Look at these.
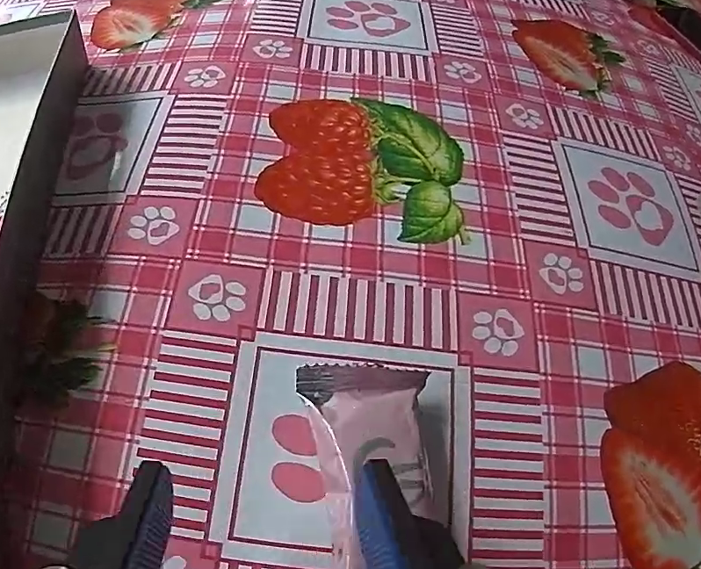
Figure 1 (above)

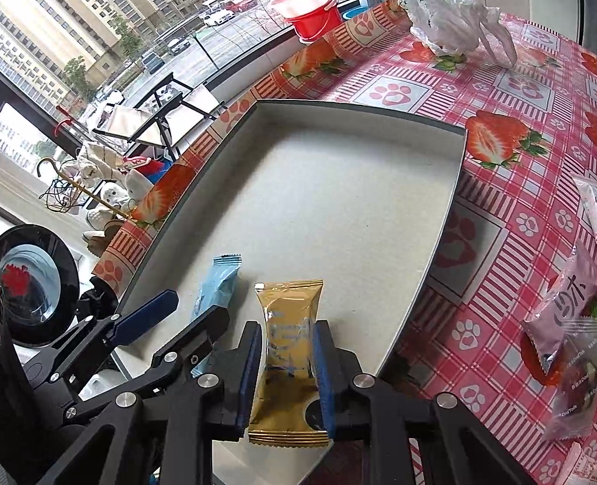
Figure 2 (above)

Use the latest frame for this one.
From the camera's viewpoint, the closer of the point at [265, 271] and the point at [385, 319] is the point at [385, 319].
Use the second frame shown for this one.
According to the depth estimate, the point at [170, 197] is twenty-seven centimetres from the camera.
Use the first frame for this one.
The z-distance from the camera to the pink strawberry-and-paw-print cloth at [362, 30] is twenty-eight centimetres.
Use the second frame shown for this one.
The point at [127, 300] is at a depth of twenty-one centimetres.
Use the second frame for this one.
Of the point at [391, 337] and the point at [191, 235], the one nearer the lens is the point at [391, 337].
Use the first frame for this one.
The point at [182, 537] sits thirteen centimetres from the camera.
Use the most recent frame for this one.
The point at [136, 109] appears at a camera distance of one hundred five centimetres.
